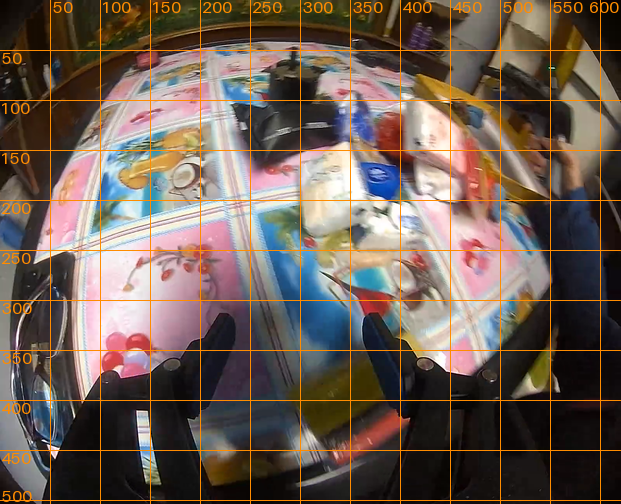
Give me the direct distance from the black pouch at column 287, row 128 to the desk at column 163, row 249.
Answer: Roughly 13.2 cm in a straight line.
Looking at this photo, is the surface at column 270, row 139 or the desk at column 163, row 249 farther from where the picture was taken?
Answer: I think the surface at column 270, row 139.
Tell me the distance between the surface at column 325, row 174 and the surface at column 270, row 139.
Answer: 5.5 cm
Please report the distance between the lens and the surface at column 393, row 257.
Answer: 16.6 cm, roughly.
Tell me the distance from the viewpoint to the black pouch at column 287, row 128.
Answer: 17.3 cm or so.
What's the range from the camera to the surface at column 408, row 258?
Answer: Maybe 16.7 cm.
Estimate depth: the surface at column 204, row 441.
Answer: It's roughly 9.5 cm from the lens.
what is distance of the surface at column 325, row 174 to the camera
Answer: It's 15.6 cm away.
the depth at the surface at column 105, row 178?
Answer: Close to 16.9 cm.
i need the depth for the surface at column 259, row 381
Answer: Close to 11.7 cm.
